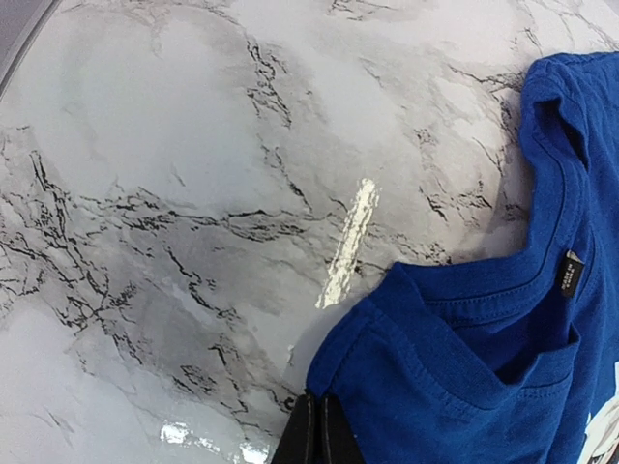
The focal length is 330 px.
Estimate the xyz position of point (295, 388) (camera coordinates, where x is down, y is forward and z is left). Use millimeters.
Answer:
(55, 111, 8)

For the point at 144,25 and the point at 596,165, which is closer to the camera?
the point at 144,25

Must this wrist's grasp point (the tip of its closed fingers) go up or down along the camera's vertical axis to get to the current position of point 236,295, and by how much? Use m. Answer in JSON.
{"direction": "up", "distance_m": 0.033}

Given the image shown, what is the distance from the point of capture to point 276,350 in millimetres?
111

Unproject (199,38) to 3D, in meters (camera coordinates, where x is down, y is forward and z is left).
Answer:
(-0.083, 0.113, 0.049)

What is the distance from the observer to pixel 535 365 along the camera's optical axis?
0.111 metres

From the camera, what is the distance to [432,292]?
116mm

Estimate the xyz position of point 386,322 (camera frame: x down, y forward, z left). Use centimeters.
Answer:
(3.0, 11.1, -2.5)

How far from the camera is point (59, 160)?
0.102 metres

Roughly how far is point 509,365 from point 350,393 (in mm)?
69

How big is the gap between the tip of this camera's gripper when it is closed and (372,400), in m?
0.023

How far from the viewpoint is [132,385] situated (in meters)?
0.102

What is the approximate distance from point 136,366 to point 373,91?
0.464 feet

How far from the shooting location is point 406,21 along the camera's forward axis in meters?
0.127

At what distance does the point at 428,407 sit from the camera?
10.5 cm

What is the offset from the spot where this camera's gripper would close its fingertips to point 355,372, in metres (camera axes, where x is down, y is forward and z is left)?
(-0.006, 0.013, -0.013)

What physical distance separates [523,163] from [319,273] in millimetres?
110

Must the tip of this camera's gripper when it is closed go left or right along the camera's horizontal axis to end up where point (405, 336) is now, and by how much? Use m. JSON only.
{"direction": "right", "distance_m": 0.031}

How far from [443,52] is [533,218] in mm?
86

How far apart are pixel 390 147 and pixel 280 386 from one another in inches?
3.89

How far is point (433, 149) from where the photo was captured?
12.4cm

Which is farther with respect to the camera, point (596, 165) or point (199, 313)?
point (596, 165)

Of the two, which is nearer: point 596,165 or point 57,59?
point 57,59

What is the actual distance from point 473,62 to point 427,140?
5.6cm

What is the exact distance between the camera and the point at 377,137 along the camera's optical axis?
0.121 metres
